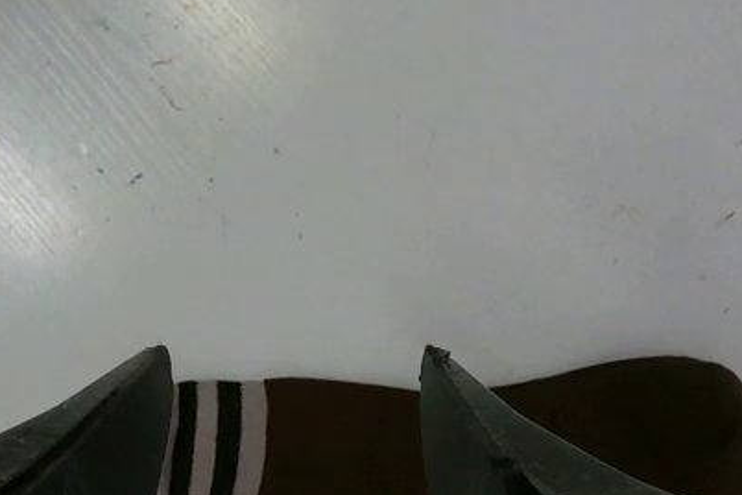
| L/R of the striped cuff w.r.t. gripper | Left. |
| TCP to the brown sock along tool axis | 6.1cm. |
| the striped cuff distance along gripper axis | 5.9cm. |
